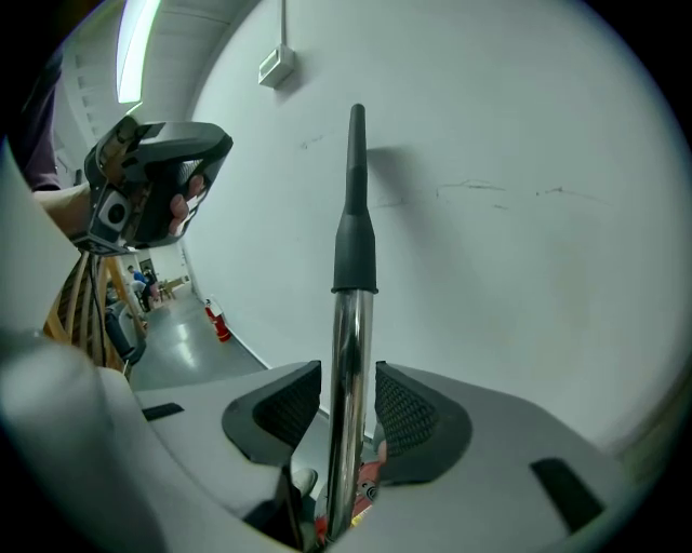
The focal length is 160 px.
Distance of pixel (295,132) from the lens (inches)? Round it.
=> 11 inches.
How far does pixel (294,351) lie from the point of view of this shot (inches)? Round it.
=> 23 inches.
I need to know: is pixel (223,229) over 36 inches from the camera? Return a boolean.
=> False
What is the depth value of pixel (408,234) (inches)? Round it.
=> 9 inches.
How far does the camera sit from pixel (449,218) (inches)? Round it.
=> 8 inches.
